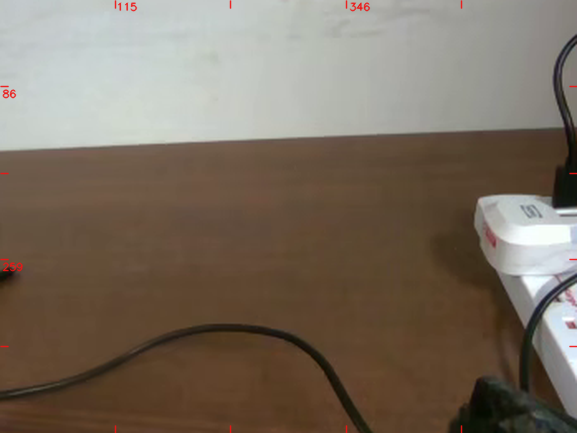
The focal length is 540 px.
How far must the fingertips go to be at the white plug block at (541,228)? 30.1 centimeters
